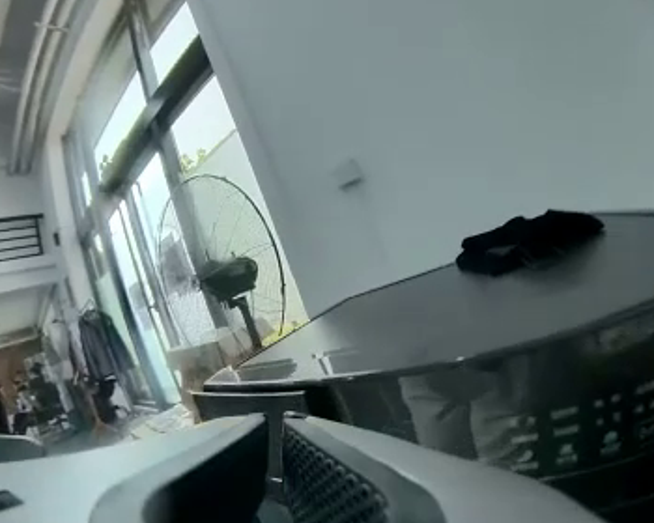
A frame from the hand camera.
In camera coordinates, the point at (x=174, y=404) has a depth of 254 cm.
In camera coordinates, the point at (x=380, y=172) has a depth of 94 cm.
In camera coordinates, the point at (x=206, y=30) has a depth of 118 cm.
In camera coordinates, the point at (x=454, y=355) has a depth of 17 cm.
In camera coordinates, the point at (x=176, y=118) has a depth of 188 cm.
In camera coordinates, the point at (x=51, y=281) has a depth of 322 cm.
